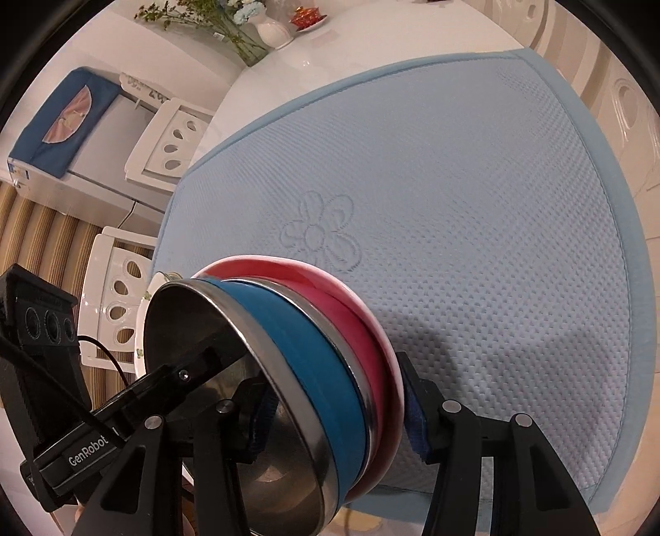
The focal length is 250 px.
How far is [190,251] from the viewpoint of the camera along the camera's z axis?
1.161ft

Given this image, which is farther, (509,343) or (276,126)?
(276,126)

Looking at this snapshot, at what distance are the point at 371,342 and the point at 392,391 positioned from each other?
0.070ft

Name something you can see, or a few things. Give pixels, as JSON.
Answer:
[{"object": "white table", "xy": [330, 54]}]

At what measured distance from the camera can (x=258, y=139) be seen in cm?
32.8

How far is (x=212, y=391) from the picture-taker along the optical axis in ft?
0.415

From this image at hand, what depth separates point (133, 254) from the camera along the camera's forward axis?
1.652 ft

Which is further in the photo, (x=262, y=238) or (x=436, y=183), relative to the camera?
(x=262, y=238)

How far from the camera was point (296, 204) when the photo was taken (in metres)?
0.248

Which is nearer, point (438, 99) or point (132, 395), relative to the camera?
point (132, 395)

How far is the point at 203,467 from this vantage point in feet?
0.151

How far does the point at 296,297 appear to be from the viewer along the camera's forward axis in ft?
0.308

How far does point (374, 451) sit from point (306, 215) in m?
0.208

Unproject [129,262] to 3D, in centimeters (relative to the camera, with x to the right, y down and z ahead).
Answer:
(-52.4, -7.4, 49.7)

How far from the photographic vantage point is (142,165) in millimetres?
484

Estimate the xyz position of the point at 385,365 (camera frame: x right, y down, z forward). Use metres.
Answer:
(0.021, 0.029, 0.095)

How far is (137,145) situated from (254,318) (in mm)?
777

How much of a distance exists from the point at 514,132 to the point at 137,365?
21.91 inches
